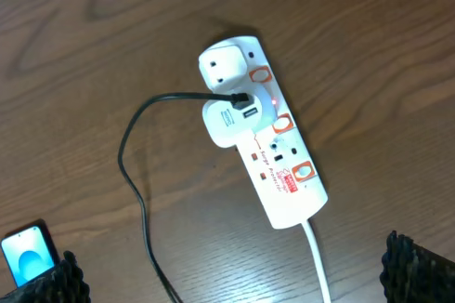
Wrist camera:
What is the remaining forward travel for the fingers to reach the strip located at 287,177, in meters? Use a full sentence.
Counting only the direction the gripper points, the strip located at 287,177 is ahead of the jaw tips by 0.208 m.
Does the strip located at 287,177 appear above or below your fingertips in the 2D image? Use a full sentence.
The strip located at 287,177 appears above the fingertips in the 2D image.
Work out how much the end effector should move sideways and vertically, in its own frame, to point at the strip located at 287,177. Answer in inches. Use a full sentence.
Aligning the claw with the strip located at 287,177 in the gripper's own frame takes 2.5 in to the right and 2.7 in down.
